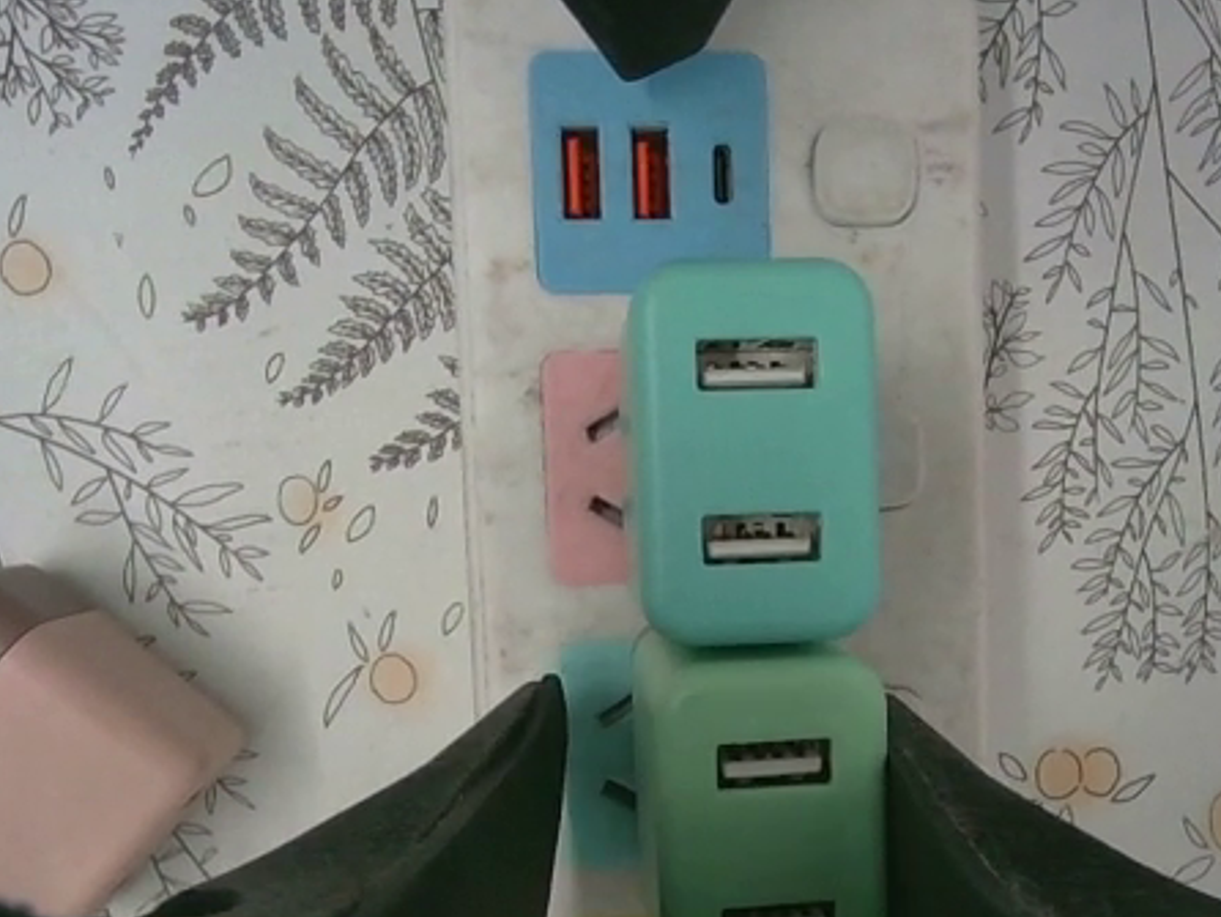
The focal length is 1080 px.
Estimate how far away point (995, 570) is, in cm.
19.5
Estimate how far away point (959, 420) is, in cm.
16.1
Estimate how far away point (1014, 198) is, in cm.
19.0
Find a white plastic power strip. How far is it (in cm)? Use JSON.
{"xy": [869, 47], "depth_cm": 15.6}
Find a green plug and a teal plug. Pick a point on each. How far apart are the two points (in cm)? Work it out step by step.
Green plug: pixel (759, 743), depth: about 11.6 cm
Teal plug: pixel (748, 354), depth: about 11.1 cm
Difference in the image plane: about 4.1 cm
Depth difference = 11.6 - 11.1 = 0.5 cm
Straight-line distance = sqrt(difference in the image plane^2 + depth difference^2) = sqrt(4.1^2 + 0.5^2) = 4.1 cm
